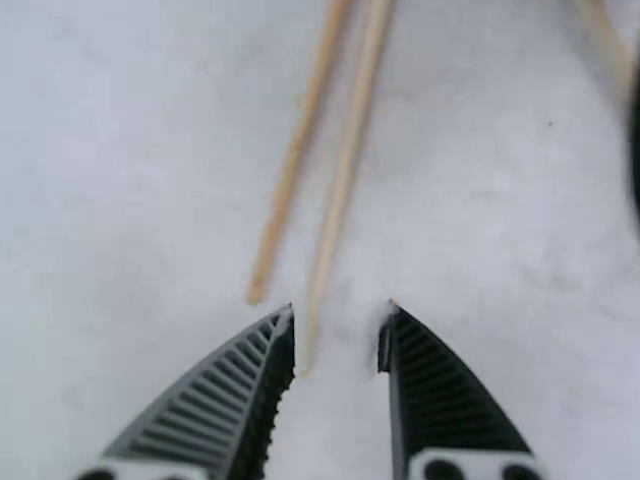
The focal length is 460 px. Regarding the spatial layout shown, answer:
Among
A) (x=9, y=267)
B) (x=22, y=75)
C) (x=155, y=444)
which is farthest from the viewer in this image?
(x=9, y=267)

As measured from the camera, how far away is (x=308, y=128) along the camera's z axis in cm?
15.3

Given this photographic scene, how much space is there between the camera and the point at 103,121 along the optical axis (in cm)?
15.9

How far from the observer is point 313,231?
0.540ft

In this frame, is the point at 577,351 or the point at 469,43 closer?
the point at 469,43

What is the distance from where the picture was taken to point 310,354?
0.599ft

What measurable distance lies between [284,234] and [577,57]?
10.8 centimetres

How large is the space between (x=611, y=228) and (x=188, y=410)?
143 millimetres

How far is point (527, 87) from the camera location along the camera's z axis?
0.14 metres

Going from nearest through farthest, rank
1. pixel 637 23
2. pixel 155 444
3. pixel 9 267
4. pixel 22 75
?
pixel 155 444 → pixel 637 23 → pixel 22 75 → pixel 9 267

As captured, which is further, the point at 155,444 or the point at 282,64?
the point at 282,64

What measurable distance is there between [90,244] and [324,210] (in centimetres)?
9.1

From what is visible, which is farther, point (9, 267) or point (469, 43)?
point (9, 267)

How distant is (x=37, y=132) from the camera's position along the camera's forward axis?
16.3 centimetres

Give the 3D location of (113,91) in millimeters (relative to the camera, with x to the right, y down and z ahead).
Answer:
(-69, -50, 155)

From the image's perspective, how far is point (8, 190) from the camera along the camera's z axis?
0.565 feet

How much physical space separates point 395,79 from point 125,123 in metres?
0.09

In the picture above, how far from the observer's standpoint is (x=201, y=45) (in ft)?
0.48

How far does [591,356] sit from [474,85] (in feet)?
0.36

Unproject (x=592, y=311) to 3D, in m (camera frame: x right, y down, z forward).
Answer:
(0.098, 0.026, 0.165)

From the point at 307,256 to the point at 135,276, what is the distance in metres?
0.07

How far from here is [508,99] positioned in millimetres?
143

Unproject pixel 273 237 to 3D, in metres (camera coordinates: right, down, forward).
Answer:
(-0.017, -0.001, 0.167)
